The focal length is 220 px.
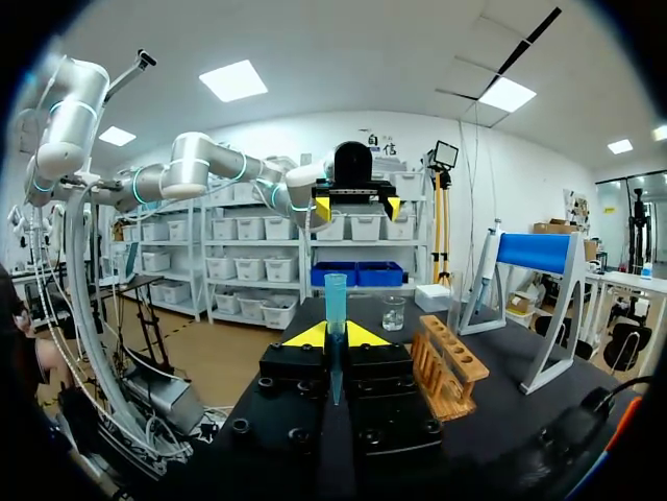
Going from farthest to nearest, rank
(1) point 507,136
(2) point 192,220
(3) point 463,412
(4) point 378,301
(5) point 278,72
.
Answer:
(1) point 507,136, (2) point 192,220, (5) point 278,72, (4) point 378,301, (3) point 463,412

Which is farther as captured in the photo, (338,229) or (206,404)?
(338,229)

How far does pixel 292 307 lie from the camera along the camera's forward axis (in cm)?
204.4

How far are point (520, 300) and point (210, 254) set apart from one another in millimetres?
3685

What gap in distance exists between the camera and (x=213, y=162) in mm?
541

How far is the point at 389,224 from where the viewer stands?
1937 millimetres

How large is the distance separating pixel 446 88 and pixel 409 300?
7.693 ft

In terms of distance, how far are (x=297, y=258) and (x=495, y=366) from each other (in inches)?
81.92

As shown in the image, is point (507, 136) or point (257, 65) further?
point (507, 136)

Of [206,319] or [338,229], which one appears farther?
[206,319]

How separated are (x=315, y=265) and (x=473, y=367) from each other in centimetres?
229.6

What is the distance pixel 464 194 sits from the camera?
8.031 feet

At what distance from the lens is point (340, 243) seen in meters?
1.973

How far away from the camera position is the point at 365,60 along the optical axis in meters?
1.513

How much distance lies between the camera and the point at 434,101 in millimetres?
2093

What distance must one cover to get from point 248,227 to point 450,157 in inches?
81.73

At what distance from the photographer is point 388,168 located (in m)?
2.470

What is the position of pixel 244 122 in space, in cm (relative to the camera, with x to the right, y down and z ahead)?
(-132.2, -170.4, 257.2)

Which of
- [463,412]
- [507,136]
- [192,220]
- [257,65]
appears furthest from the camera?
[507,136]

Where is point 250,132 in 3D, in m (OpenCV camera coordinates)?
(-1.195, -1.523, 2.570)

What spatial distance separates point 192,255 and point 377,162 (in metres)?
2.418

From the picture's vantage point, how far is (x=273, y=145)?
2.559 meters

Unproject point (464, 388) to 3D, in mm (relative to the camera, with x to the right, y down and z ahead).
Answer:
(180, 207, 223)
